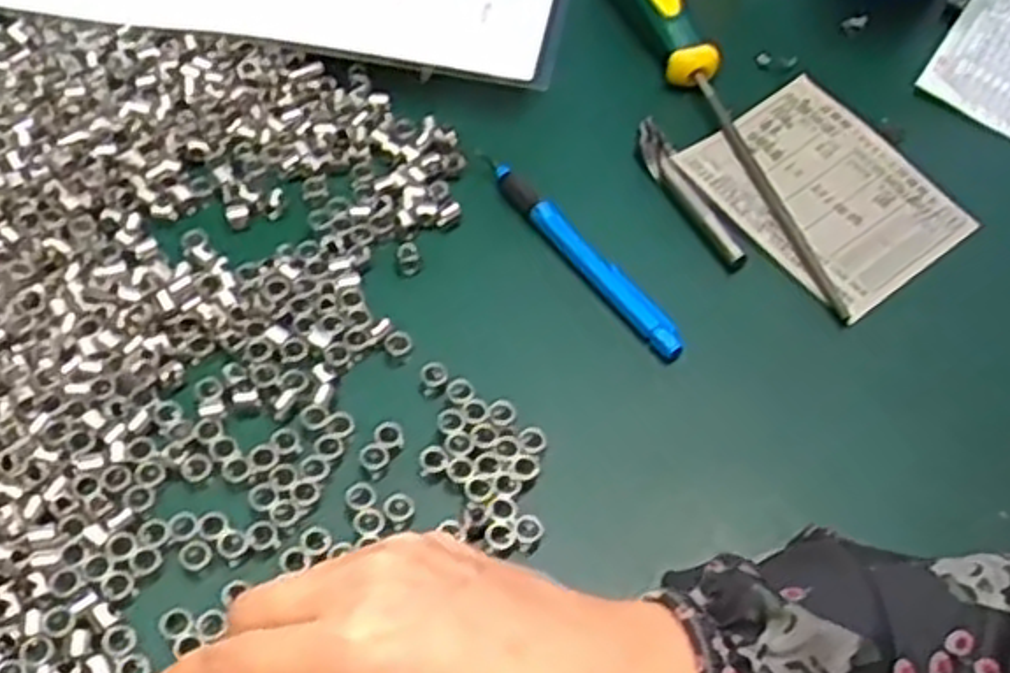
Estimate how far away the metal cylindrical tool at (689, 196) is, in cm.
47.6
